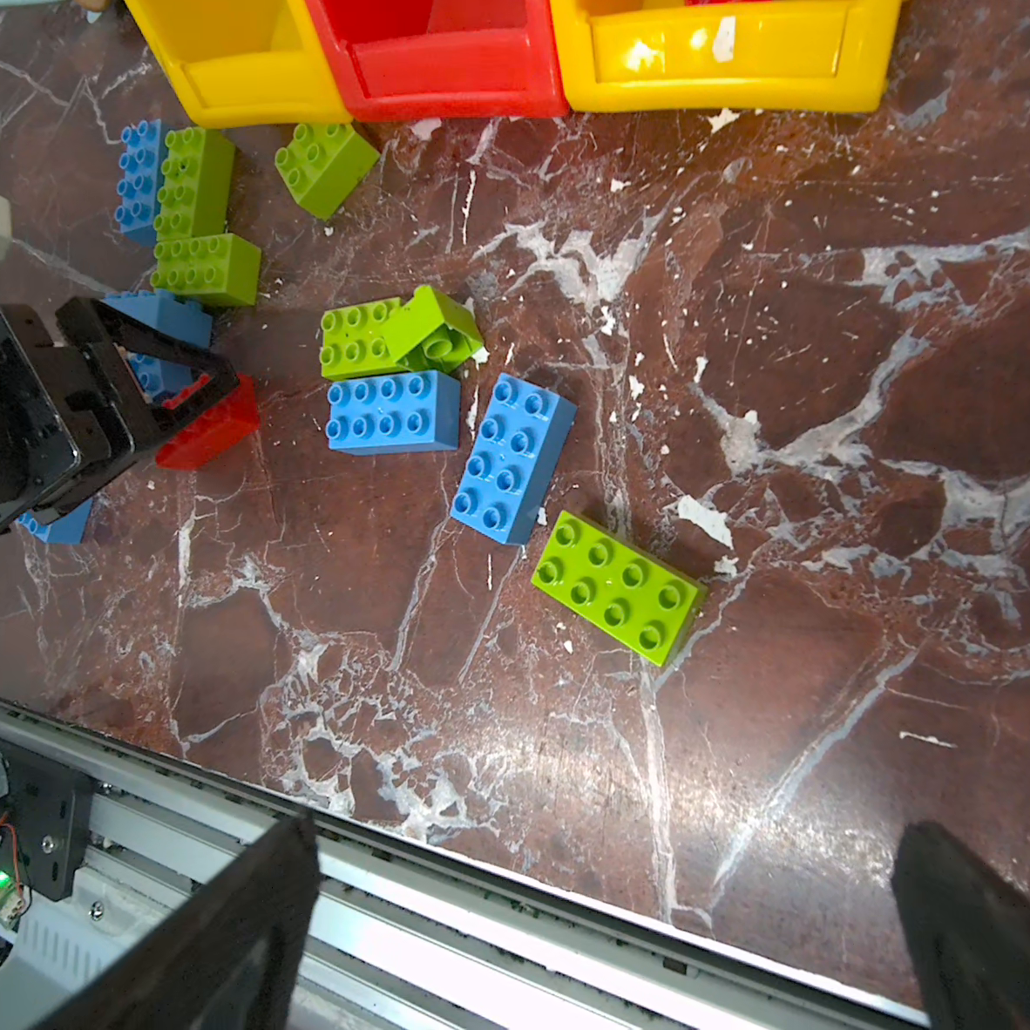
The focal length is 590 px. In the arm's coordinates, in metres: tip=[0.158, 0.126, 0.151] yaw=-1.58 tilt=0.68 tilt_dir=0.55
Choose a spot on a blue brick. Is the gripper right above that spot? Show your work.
Blue brick: at (529, 414)
Spot straight below the gripper: (739, 685)
Gap right in the picture ≈ -0.080 m
Gap up in the picture ≈ 0.102 m
Picture right, in the arm's axes = (cos(yaw), sin(yaw)) = (cos(-1.58), sin(-1.58)) = (-0.009, -1.000)
Picture up, in the arm's axes = (-sin(yaw), cos(yaw)) = (1.000, -0.009)
Move = gap right × picture right + gap up × picture up = -0.080 × (-0.009, -1.000) + 0.102 × (1.000, -0.009) = (0.103, 0.079) m
Goal = tip + move = (0.158, 0.126) + (0.103, 0.079) = (0.261, 0.205) m
Distance to move = √(0.103² + 0.079²) = 0.130 m
Lined up (within 0.02 m)? 0.130 ≥ 0.02, so no
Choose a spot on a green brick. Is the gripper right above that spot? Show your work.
Green brick: at (616, 585)
Spot straight below the gripper: (739, 685)
Gap right in the picture ≈ -0.043 m
Gap up in the picture ≈ 0.037 m
Picture right, in the arm's axes = (cos(yaw), sin(yaw)) = (cos(-1.58), sin(-1.58)) = (-0.009, -1.000)
Picture up, in the arm's axes = (-sin(yaw), cos(yaw)) = (1.000, -0.009)
Move = gap right × picture right + gap up × picture up = -0.043 × (-0.009, -1.000) + 0.037 × (1.000, -0.009) = (0.037, 0.043) m
Goal = tip + move = (0.158, 0.126) + (0.037, 0.043) = (0.195, 0.169) m
Distance to move = √(0.037² + 0.043²) = 0.057 m
Lined up (within 0.02 m)? 0.057 ≥ 0.02, so no
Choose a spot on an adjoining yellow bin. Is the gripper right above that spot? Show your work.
Adjoining yellow bin: at (796, 51)
Spot straight below the gripper: (739, 685)
Gap right in the picture ≈ 0.031 m
Gap up in the picture ≈ 0.205 m
Picture right, in the arm's axes = (cos(yaw), sin(yaw)) = (cos(-1.58), sin(-1.58)) = (-0.009, -1.000)
Picture up, in the arm's axes = (-sin(yaw), cos(yaw)) = (1.000, -0.009)
Move = gap right × picture right + gap up × picture up = 0.031 × (-0.009, -1.000) + 0.205 × (1.000, -0.009) = (0.205, -0.033) m
Goal = tip + move = (0.158, 0.126) + (0.205, -0.033) = (0.363, 0.093) m
Distance to move = √(0.205² + (-0.033)²) = 0.208 m
Lined up (within 0.02 m)? 0.208 ≥ 0.02, so no
